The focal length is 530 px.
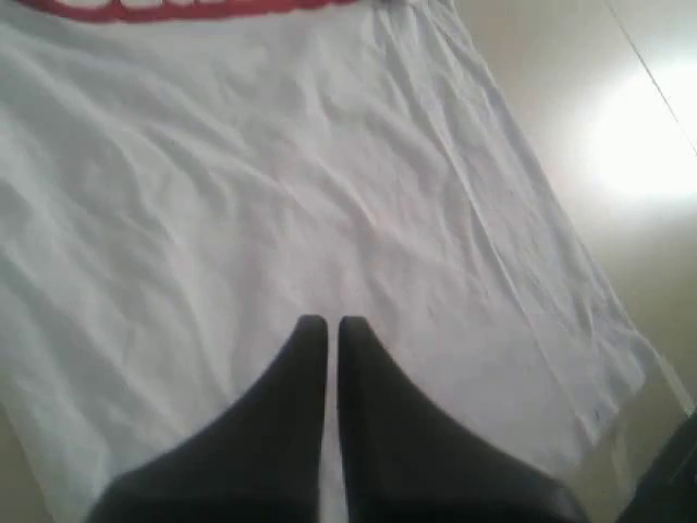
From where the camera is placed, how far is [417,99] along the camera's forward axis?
444 mm

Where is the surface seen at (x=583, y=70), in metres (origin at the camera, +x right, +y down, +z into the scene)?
(0.263, -0.185, 0.600)

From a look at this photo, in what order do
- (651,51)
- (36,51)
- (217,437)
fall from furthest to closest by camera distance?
(651,51), (36,51), (217,437)

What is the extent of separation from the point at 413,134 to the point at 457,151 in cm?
4.5

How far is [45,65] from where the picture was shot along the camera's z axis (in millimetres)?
297

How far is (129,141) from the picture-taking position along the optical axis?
1.003 ft

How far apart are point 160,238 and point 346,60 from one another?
0.209 metres

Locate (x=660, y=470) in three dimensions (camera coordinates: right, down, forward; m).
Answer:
(0.248, 0.184, 0.427)

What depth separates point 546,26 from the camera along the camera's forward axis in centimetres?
59.3

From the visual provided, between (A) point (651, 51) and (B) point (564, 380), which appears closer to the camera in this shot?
(B) point (564, 380)

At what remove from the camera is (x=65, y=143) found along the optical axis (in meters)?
0.288

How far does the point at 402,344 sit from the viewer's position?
1.152 ft

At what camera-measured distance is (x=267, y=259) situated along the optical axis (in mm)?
324

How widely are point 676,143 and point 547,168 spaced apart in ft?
0.862

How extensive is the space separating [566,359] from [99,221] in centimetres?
34.5

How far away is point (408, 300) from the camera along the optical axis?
36.7 centimetres

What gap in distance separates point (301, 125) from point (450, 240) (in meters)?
0.140

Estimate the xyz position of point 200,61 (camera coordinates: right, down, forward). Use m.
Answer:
(-0.094, -0.114, 0.350)

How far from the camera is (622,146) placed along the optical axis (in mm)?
582

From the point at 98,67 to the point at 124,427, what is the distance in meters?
0.200

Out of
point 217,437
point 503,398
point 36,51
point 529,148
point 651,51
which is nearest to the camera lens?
point 217,437
